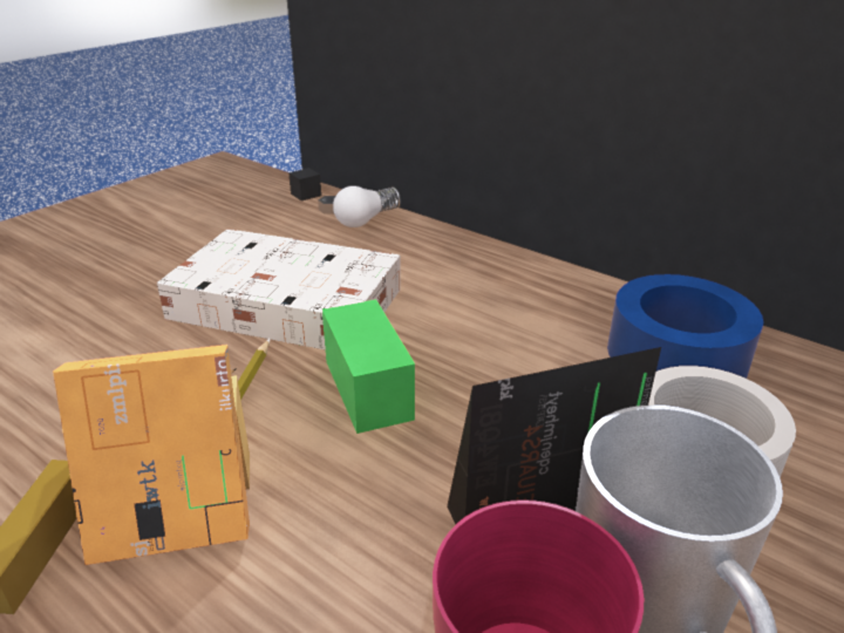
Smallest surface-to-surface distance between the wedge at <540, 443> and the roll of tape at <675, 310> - 10.5 cm
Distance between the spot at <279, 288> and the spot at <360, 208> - 20.7 cm
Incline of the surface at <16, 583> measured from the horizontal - 90 degrees
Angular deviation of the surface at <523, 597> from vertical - 15 degrees
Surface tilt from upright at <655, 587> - 2 degrees
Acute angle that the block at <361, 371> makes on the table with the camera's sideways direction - 70 degrees
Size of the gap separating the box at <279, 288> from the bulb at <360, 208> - 10.3 cm
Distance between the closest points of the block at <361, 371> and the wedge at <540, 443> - 8.8 cm
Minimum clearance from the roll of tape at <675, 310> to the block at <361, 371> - 18.1 cm
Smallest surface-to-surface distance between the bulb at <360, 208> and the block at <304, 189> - 7.8 cm
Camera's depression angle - 32 degrees
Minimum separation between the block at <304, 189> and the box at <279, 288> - 17.4 cm
